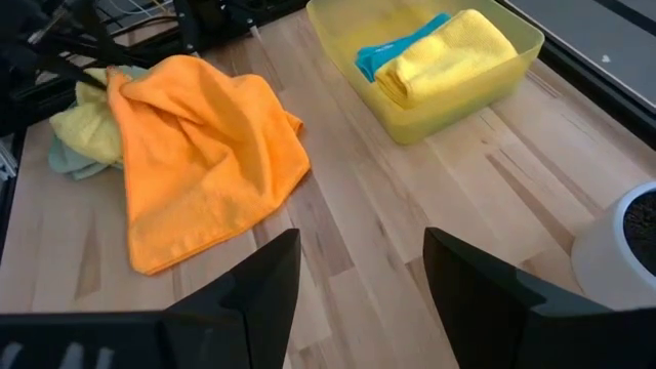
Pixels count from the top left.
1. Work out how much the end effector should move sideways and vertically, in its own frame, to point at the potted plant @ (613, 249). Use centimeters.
Right 18.7cm, down 6.9cm.
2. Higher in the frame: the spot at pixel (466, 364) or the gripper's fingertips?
The gripper's fingertips.
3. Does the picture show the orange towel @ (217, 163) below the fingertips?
No.
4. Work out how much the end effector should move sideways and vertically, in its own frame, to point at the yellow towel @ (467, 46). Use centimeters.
Right 14.2cm, up 7.2cm.
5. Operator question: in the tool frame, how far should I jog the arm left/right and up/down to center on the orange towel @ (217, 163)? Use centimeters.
Left 15.3cm, down 6.1cm.
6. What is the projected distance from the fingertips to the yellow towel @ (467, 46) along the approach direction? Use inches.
12.4in.
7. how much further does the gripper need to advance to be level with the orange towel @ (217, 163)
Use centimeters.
29.3cm.
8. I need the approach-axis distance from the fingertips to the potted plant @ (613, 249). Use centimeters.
10.8cm.
